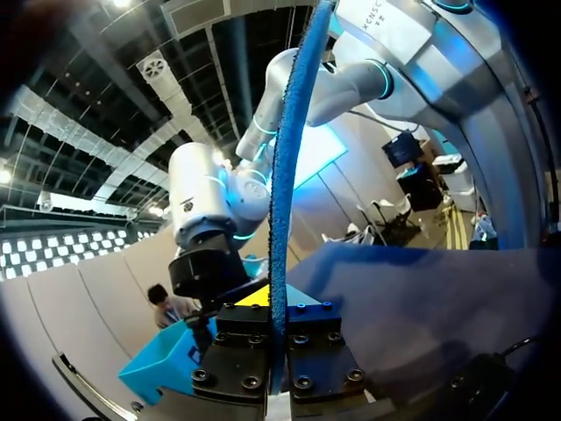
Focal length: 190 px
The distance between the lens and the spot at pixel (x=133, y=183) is 179.4 inches.
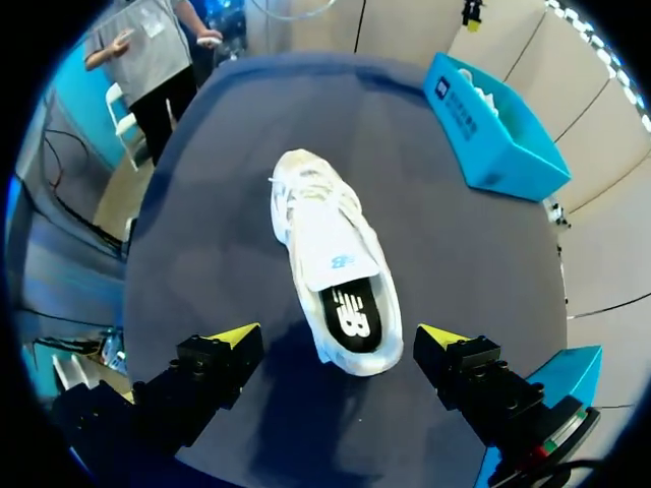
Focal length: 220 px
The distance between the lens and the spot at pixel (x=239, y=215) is 11.4 inches.
